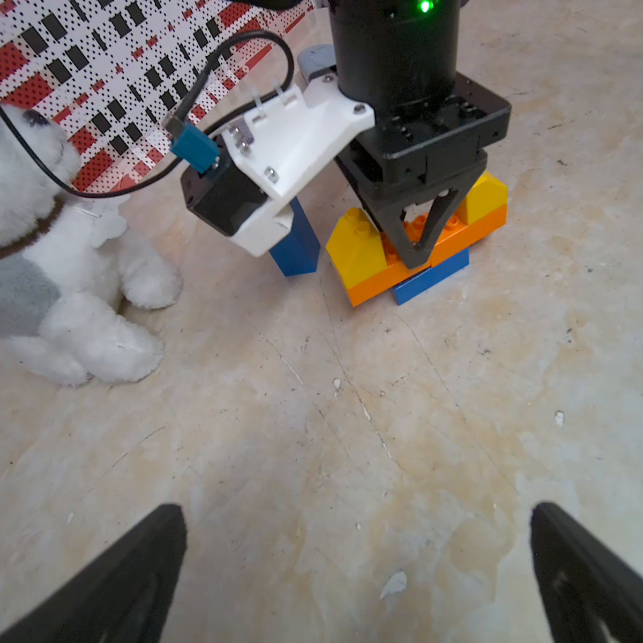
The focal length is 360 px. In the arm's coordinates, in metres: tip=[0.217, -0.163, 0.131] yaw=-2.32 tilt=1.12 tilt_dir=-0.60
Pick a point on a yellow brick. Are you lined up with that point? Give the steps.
Yellow brick: pixel (354, 245)
Where the gripper would land if it went straight down: (426, 560)
Gap right in the picture ≈ -0.017 m
Gap up in the picture ≈ 0.161 m
Picture right, in the arm's axes = (cos(yaw), sin(yaw)) = (cos(-2.32), sin(-2.32)) = (-0.681, -0.732)
Picture up, in the arm's axes = (-sin(yaw), cos(yaw)) = (0.732, -0.681)
Move = gap right × picture right + gap up × picture up = -0.017 × (-0.681, -0.732) + 0.161 × (0.732, -0.681) = (0.129, -0.097) m
Goal = tip + move = (0.217, -0.163) + (0.129, -0.097) = (0.346, -0.260) m
Distance to move = √(0.129² + (-0.097)²) = 0.161 m
Lined up (within 0.02 m)? 0.161 ≥ 0.02, so no
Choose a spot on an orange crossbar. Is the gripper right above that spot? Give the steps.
Orange crossbar: pixel (389, 271)
Where the gripper would land if it went straight down: (426, 560)
Gap right in the picture ≈ 0.000 m
Gap up in the picture ≈ 0.156 m
Picture right, in the arm's axes = (cos(yaw), sin(yaw)) = (cos(-2.32), sin(-2.32)) = (-0.681, -0.732)
Picture up, in the arm's axes = (-sin(yaw), cos(yaw)) = (0.732, -0.681)
Move = gap right × picture right + gap up × picture up = 0.000 × (-0.681, -0.732) + 0.156 × (0.732, -0.681) = (0.114, -0.106) m
Goal = tip + move = (0.217, -0.163) + (0.114, -0.106) = (0.331, -0.269) m
Distance to move = √(0.114² + (-0.106)²) = 0.156 m
Lined up (within 0.02 m)? 0.156 ≥ 0.02, so no
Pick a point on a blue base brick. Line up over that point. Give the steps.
Blue base brick: pixel (432, 274)
Where the gripper would land if it went straight down: (426, 560)
Gap right in the picture ≈ 0.028 m
Gap up in the picture ≈ 0.170 m
Picture right, in the arm's axes = (cos(yaw), sin(yaw)) = (cos(-2.32), sin(-2.32)) = (-0.681, -0.732)
Picture up, in the arm's axes = (-sin(yaw), cos(yaw)) = (0.732, -0.681)
Move = gap right × picture right + gap up × picture up = 0.028 × (-0.681, -0.732) + 0.170 × (0.732, -0.681) = (0.105, -0.136) m
Goal = tip + move = (0.217, -0.163) + (0.105, -0.136) = (0.322, -0.299) m
Distance to move = √(0.105² + (-0.136)²) = 0.172 m
Lined up before the move (within 0.02 m)? 0.172 ≥ 0.02, so no
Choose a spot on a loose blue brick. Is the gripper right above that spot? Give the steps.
Loose blue brick: pixel (295, 245)
Where the gripper would land if it went straight down: (426, 560)
Gap right in the picture ≈ -0.079 m
Gap up in the picture ≈ 0.211 m
Picture right, in the arm's axes = (cos(yaw), sin(yaw)) = (cos(-2.32), sin(-2.32)) = (-0.681, -0.732)
Picture up, in the arm's axes = (-sin(yaw), cos(yaw)) = (0.732, -0.681)
Move = gap right × picture right + gap up × picture up = -0.079 × (-0.681, -0.732) + 0.211 × (0.732, -0.681) = (0.208, -0.086) m
Goal = tip + move = (0.217, -0.163) + (0.208, -0.086) = (0.425, -0.249) m
Distance to move = √(0.208² + (-0.086)²) = 0.225 m
Lined up (within 0.02 m)? 0.225 ≥ 0.02, so no
